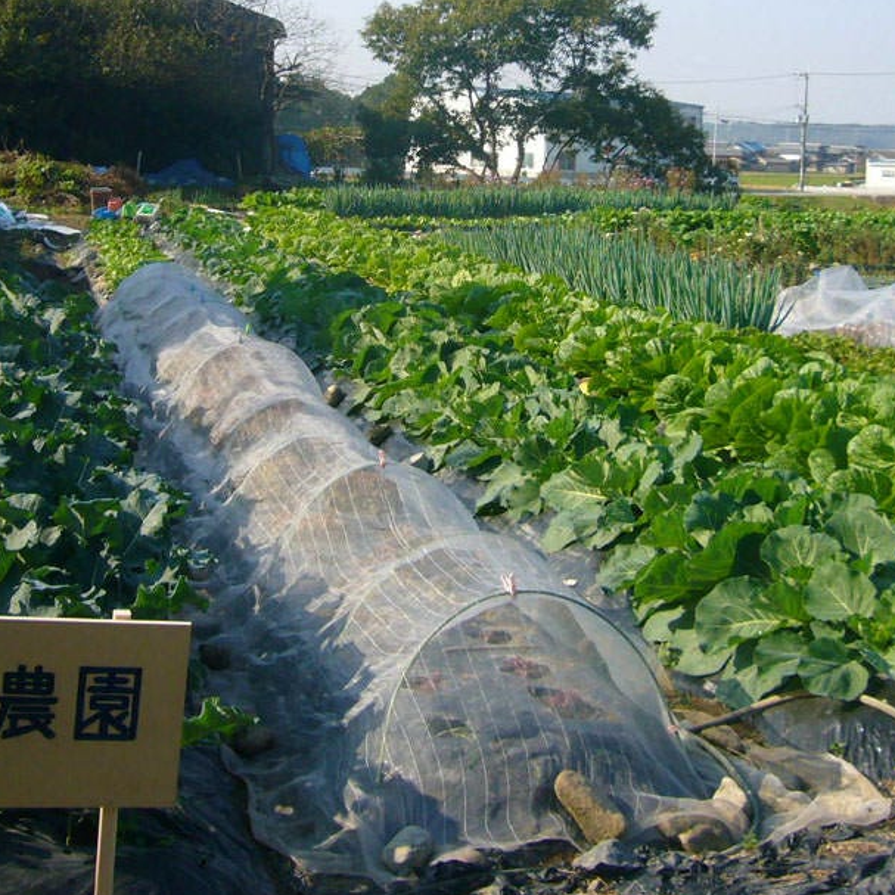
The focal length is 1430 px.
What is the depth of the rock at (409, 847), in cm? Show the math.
Edges: (383, 850), (435, 850)
Physical span ≈ 13.2 cm
Apparent span = 435 − 383 = 52 px
Distance = focal length × physical span ÷ apparent span = 1430 × 13.2 ÷ 52 = 363.0 cm
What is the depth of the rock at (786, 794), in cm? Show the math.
Edges: (754, 771), (809, 803)
Physical span ≈ 18.2 cm
Apparent span = √((809 − 754)² + (803 − 771)²) = 64 px
Distance = focal length × physical span ÷ apparent span = 1430 × 18.2 ÷ 64 = 406.7 cm
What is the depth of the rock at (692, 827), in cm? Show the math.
Edges: (655, 827), (737, 821)
Physical span ≈ 21.4 cm
Apparent span = √((737 − 655)² + (827 − 821)²) = 82 px
Distance = focal length × physical span ÷ apparent span = 1430 × 21.4 ÷ 82 = 373.2 cm
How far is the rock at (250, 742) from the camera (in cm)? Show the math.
Edges: (234, 751), (272, 731)
Physical span ≈ 13.3 cm
Apparent span = √((272 − 234)² + (751 − 731)²) = 43 px
Distance = focal length × physical span ÷ apparent span = 1430 × 13.3 ÷ 43 = 442.3 cm
